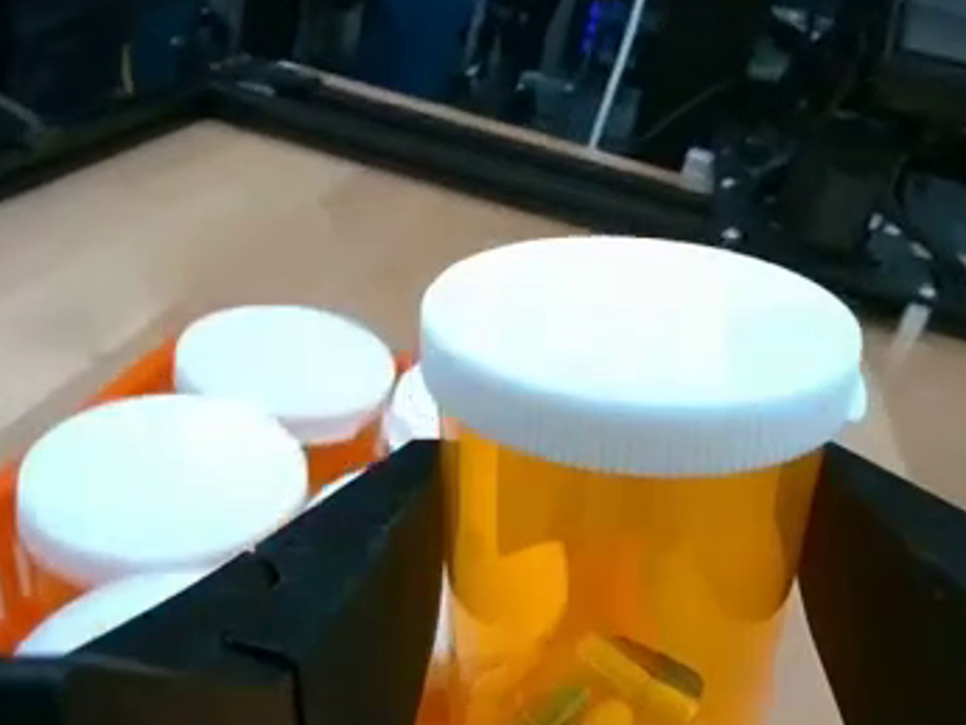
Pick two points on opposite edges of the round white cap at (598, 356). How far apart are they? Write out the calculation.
Physical size ≈ 4.6 cm
Edges: (424, 356), (861, 356)
Size in pixels = 861 - 424 = 437 px
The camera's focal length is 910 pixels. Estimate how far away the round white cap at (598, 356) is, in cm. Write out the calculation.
Depth = focal length · physical size / size in pixels = 910 · 4.6 / 437 = 9.6 cm
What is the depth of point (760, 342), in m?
0.10
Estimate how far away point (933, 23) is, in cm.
43.1
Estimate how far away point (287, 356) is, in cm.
19.5
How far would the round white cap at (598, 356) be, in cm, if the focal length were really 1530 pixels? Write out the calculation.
Depth = focal length · physical size / size in pixels = 1530 · 4.6 / 437 = 16.1 cm
